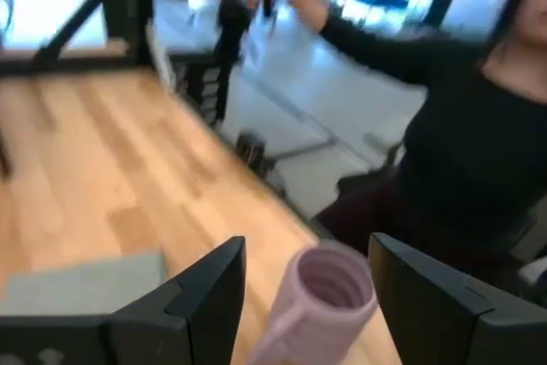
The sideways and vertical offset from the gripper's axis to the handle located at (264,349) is 2.0cm left and 15.8cm down.
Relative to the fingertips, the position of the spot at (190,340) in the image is lower.
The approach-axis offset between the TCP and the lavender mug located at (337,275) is 18.7cm.
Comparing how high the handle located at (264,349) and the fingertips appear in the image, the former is lower.
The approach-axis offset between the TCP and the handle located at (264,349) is 11.4cm.
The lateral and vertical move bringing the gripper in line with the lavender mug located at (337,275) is 5.0cm right and 13.5cm down.
